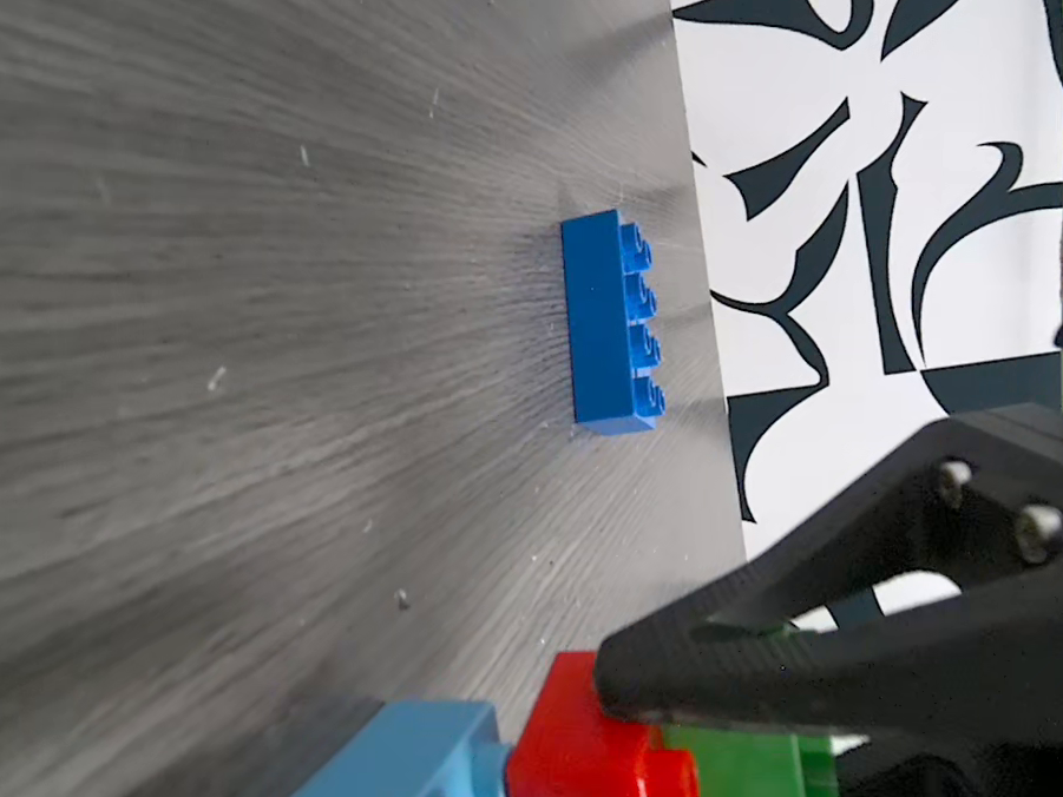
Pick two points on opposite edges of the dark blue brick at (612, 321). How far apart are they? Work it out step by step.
Actual size ~ 6.5 cm
Opposite edges: (604, 212), (621, 434)
Size in pixels = sqrt((621 - 604)**2 + (434 - 212)**2) = 223 px
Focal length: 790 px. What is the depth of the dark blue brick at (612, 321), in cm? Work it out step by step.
Depth = focal length * actual size / size in pixels = 790 * 6.5 / 223 = 23.0 cm
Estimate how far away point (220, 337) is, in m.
0.099
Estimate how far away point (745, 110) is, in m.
0.658
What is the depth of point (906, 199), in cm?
62.7
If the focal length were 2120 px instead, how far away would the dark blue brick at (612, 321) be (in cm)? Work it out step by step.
Depth = focal length * actual size / size in pixels = 2120 * 6.5 / 223 = 61.8 cm
